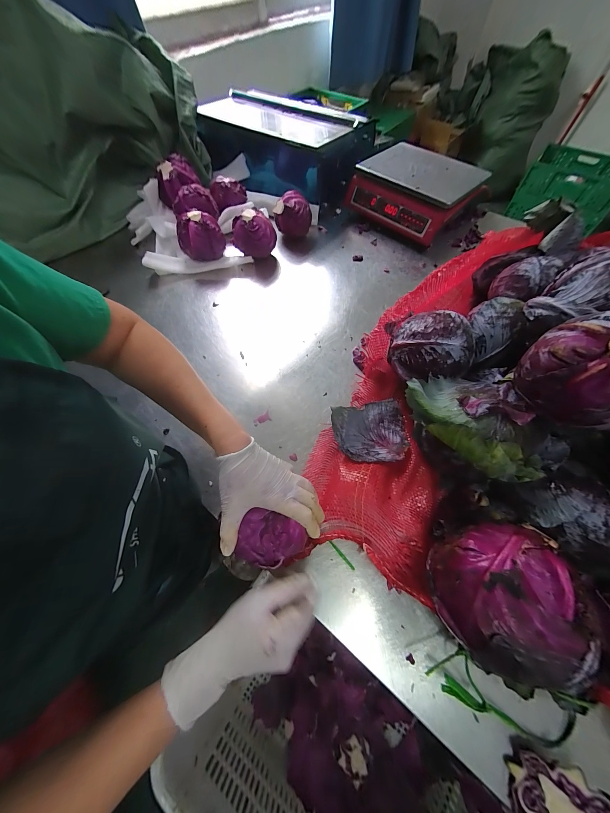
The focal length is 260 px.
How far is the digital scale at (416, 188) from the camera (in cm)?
67.3
